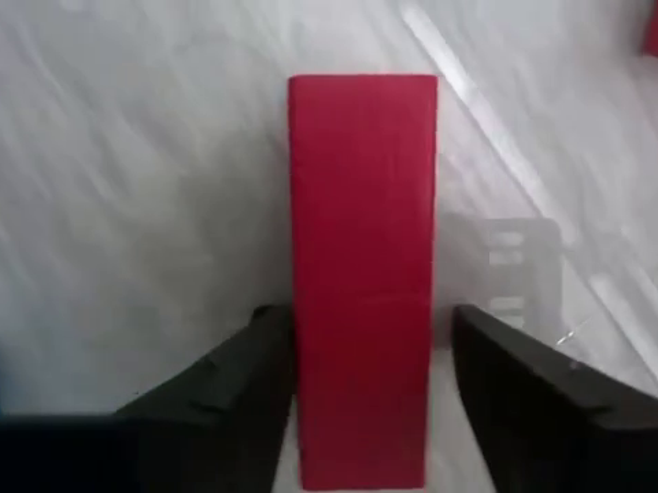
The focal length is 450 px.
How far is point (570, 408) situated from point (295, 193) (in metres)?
0.05

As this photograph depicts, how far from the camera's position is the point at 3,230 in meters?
0.10

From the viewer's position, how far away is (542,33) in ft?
0.30

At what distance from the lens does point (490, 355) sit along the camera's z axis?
84 millimetres

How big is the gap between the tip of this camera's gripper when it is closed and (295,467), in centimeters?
4.1

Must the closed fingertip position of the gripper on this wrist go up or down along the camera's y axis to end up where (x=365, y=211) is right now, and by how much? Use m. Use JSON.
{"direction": "up", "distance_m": 0.025}

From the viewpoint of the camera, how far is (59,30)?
3.59 inches

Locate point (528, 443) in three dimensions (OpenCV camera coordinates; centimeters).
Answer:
(3.2, 3.2, 7.1)

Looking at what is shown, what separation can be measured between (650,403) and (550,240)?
0.05 meters

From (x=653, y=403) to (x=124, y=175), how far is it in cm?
10.3

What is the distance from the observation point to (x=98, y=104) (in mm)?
94

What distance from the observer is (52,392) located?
4.16 inches

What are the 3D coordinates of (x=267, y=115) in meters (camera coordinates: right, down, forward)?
(-0.013, -0.028, 0.095)

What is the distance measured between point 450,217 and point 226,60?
0.190ft

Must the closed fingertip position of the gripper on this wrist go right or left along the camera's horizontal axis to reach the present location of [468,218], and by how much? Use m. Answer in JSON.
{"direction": "right", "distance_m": 0.019}

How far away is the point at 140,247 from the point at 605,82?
4.21 inches

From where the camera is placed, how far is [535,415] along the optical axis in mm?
69

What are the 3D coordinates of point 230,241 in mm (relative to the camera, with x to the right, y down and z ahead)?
(-22, -1, 99)

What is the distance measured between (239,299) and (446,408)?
56 millimetres

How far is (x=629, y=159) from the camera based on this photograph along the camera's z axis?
0.318ft

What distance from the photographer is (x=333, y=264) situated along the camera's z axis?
82mm

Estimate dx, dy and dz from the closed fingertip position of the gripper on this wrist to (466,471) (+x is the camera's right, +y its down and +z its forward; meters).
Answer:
(0.023, 0.038, 0.001)
